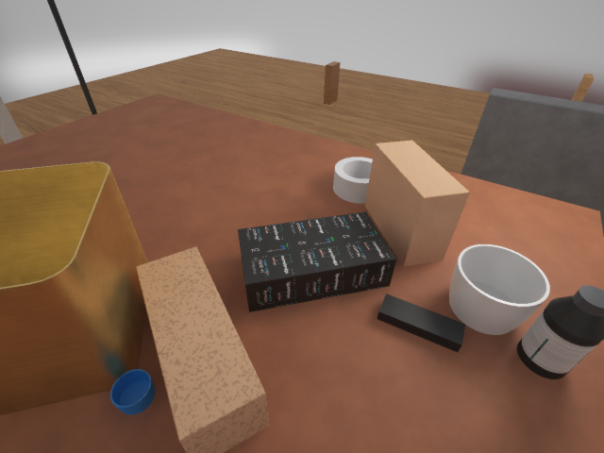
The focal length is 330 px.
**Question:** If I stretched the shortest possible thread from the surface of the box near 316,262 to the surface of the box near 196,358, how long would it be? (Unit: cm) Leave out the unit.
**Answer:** 3.7

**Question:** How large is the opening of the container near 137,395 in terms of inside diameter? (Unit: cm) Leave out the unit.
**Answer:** 3.8

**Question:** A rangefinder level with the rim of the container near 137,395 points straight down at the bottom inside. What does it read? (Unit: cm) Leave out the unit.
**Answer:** 2.1

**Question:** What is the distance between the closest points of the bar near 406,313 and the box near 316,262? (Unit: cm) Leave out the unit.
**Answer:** 2.4

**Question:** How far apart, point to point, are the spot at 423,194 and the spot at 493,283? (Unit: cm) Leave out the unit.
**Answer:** 17.9

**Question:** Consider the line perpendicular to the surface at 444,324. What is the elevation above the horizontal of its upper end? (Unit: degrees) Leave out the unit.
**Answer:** 90

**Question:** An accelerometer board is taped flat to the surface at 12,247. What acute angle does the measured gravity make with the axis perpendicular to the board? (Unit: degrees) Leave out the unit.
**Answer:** 90

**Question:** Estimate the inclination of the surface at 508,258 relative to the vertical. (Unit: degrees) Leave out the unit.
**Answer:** 2

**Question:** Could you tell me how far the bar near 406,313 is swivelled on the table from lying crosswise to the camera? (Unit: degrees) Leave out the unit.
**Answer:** 28

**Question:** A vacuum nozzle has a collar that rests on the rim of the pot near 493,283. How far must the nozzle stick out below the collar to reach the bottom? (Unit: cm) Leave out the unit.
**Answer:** 6.6

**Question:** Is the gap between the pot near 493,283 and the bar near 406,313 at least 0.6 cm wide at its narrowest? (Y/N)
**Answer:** Y

